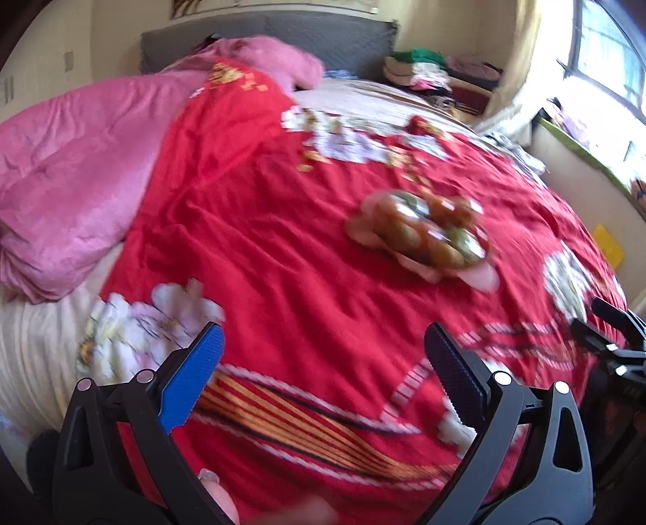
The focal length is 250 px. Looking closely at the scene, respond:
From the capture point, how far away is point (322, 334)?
0.167 m

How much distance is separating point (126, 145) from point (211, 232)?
0.573 ft

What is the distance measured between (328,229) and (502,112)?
1.774 metres

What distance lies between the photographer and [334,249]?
233 mm

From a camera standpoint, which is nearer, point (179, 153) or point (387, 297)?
point (387, 297)

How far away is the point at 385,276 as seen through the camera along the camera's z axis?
218 millimetres

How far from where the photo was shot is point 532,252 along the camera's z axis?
0.242m

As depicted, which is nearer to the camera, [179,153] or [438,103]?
[179,153]

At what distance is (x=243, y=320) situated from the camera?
163 mm

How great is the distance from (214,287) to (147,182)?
17.8cm

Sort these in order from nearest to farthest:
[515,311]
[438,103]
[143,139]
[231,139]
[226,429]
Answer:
[226,429]
[515,311]
[143,139]
[231,139]
[438,103]

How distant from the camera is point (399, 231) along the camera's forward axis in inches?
8.63

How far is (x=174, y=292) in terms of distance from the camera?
18.7cm

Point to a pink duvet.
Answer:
[73, 174]

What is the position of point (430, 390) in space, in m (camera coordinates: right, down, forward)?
(0.078, 0.095, 0.148)

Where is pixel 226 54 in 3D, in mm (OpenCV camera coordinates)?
(-336, -715, 602)

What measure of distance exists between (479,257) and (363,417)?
18.6 centimetres

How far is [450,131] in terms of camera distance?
683mm
